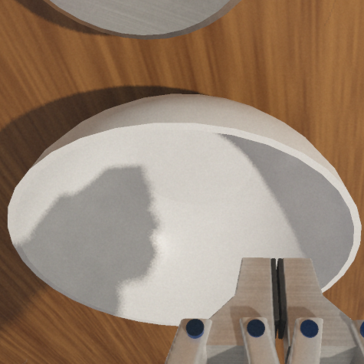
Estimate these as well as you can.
Operator: Tell me the gap between the fingertips and the bowl @ (178, 207). I need it in inches.
Robot: 5.4 inches.
